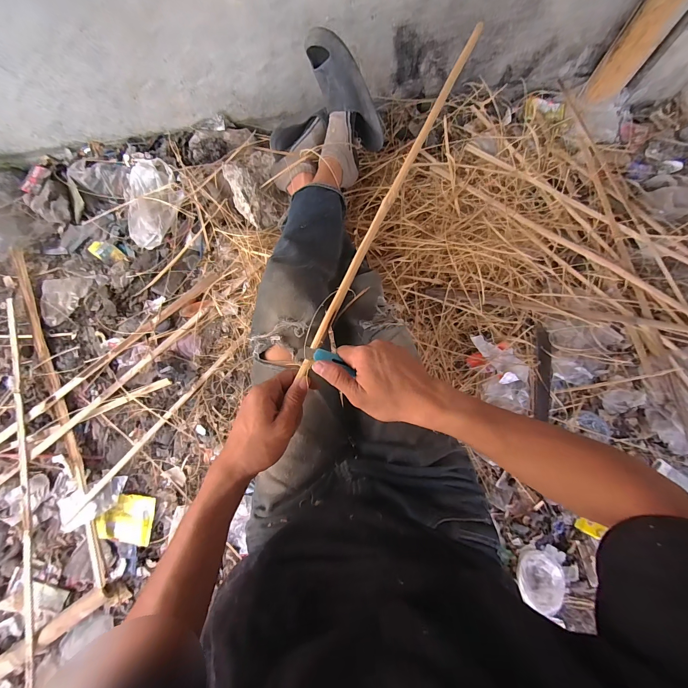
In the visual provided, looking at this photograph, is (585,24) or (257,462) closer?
(257,462)

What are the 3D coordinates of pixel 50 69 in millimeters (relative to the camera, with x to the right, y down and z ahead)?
(-685, -641, 726)

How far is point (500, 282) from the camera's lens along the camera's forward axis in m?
0.806

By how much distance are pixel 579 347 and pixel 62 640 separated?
1.335 meters

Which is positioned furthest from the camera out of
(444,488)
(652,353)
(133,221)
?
(133,221)

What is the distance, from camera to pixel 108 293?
84.9 centimetres

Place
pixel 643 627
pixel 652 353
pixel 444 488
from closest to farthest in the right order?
pixel 643 627 → pixel 444 488 → pixel 652 353

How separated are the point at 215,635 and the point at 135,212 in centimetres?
98.0

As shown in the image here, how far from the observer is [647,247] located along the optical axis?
79.7 centimetres

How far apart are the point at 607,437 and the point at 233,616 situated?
0.824 metres

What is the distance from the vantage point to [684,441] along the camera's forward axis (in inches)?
27.21

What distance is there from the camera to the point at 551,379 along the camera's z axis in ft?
2.502

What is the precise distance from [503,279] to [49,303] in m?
1.207

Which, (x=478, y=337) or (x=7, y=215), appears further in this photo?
(x=7, y=215)

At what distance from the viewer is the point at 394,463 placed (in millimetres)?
460

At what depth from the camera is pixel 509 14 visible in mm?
758

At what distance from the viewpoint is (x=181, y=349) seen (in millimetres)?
791

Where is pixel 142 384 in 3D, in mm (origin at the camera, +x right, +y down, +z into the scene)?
(-515, 105, 795)

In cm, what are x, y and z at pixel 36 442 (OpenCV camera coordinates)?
(-73.9, 23.7, 74.7)

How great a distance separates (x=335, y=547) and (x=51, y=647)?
0.791 m

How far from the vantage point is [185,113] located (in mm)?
870

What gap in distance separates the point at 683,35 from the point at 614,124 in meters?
0.196
